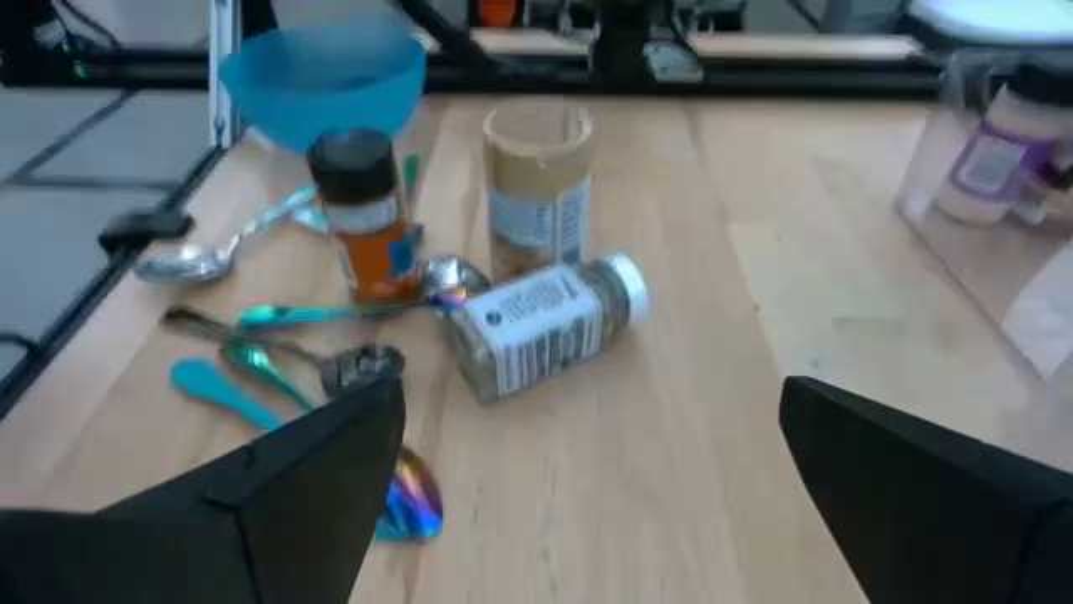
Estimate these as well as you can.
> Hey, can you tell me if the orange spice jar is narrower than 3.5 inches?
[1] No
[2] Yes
2
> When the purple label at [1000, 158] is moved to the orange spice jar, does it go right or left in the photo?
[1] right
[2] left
2
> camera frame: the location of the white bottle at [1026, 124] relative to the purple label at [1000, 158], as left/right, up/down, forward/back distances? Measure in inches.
right by 0.2 inches, up by 0.7 inches, back by 0.6 inches
